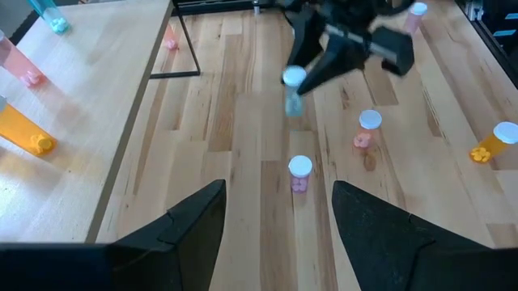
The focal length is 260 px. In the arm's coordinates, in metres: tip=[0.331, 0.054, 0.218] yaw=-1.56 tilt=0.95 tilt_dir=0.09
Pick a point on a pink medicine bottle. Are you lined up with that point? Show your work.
Pink medicine bottle: pixel (366, 137)
Spot straight below the gripper: (292, 276)
Offset right in the image ≈ 0.113 m
Offset up in the image ≈ 0.169 m
Image right, in the arm's axes = (cos(yaw), sin(yaw)) = (cos(-1.56), sin(-1.56)) = (0.011, -1.000)
Image up, in the arm's axes = (-sin(yaw), cos(yaw)) = (1.000, 0.011)
Move = offset right · image right + offset up · image up = 0.113 · (0.011, -1.000) + 0.169 · (1.000, 0.011) = (0.170, -0.111) m
New position = tip + move = (0.331, 0.054) + (0.170, -0.111) = (0.501, -0.057) m
Length of the move = √(0.170² + (-0.111)²) = 0.203 m
Lined up (within 0.02 m)? 0.203 ≥ 0.02, so no
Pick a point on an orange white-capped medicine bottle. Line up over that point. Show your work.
Orange white-capped medicine bottle: pixel (503, 137)
Spot straight below the gripper: (292, 276)
Offset right in the image ≈ 0.255 m
Offset up in the image ≈ 0.134 m
Image right, in the arm's axes = (cos(yaw), sin(yaw)) = (cos(-1.56), sin(-1.56)) = (0.011, -1.000)
Image up, in the arm's axes = (-sin(yaw), cos(yaw)) = (1.000, 0.011)
Move = offset right · image right + offset up · image up = 0.255 · (0.011, -1.000) + 0.134 · (1.000, 0.011) = (0.137, -0.254) m
New position = tip + move = (0.331, 0.054) + (0.137, -0.254) = (0.468, -0.200) m
Length of the move = √(0.137² + (-0.254)²) = 0.289 m
Lined up before moving (within 0.02 m)? 0.289 ≥ 0.02, so no
